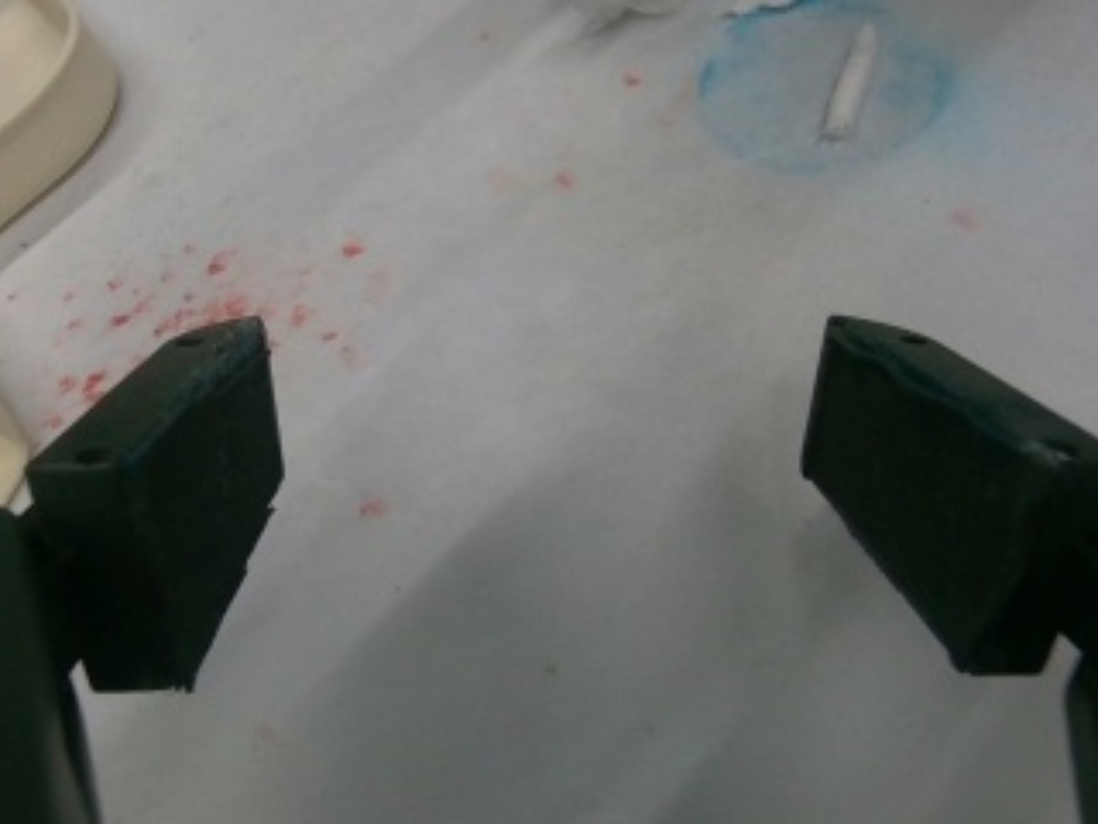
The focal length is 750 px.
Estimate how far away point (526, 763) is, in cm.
10.3
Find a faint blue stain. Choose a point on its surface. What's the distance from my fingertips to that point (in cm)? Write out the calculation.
Where the fingertips would meet: pixel (537, 380), depth: about 10.8 cm
Faint blue stain: pixel (770, 77), depth: about 14.8 cm
Forward = object depth - fingertip depth = 14.8 - 10.8 = 4.0 cm
Right of the fingertips: about 4.8 cm
Down from the fingertips: about -6.2 cm
Straight-line distance = sqrt(forward^2 + right^2 + down^2) = sqrt(4.0^2 + 4.8^2 + (-6.2)^2) = 8.8 cm
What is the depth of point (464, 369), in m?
0.135
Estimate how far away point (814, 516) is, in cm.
10.8
